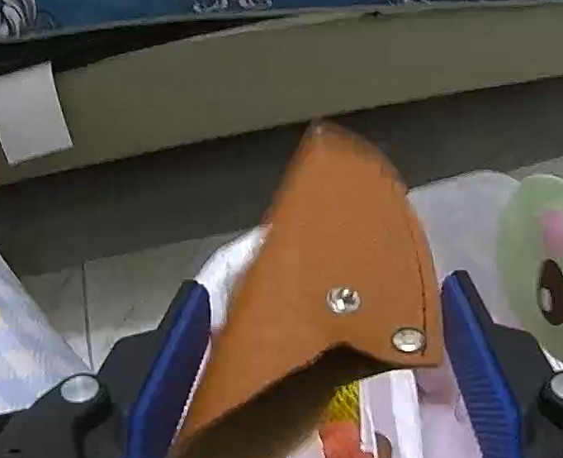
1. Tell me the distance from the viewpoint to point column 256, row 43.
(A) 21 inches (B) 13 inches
(A)
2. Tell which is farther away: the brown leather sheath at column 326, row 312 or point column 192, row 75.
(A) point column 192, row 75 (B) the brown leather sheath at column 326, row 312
(A)
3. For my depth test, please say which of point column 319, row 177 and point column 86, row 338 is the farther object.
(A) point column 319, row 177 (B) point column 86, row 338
(B)
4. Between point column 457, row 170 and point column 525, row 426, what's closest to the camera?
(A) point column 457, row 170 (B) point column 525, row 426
(B)
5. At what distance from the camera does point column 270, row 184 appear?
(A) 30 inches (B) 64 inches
(A)
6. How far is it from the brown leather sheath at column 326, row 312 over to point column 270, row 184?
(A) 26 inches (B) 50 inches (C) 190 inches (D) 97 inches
(A)
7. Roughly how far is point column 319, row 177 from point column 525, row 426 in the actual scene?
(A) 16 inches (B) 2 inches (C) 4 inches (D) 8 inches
(C)
